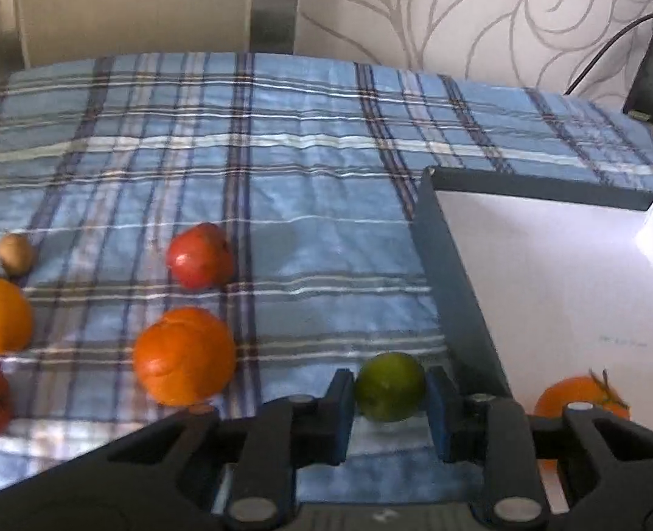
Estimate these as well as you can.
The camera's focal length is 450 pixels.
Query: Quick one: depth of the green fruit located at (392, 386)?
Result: Approx. 5.5 inches
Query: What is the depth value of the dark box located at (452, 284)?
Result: Approx. 7.2 inches
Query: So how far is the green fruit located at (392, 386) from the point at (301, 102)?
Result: Approx. 10.9 inches
